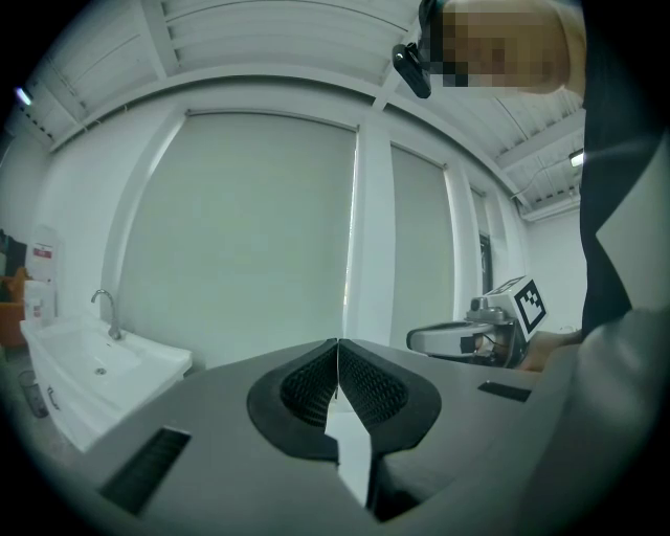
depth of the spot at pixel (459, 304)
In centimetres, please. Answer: 122 cm
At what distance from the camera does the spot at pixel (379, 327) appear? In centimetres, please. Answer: 85 cm
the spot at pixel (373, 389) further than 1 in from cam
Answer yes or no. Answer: Yes
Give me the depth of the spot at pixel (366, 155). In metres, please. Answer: 1.01 m
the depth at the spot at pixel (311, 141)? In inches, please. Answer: 42 in
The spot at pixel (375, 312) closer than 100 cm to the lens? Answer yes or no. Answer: Yes
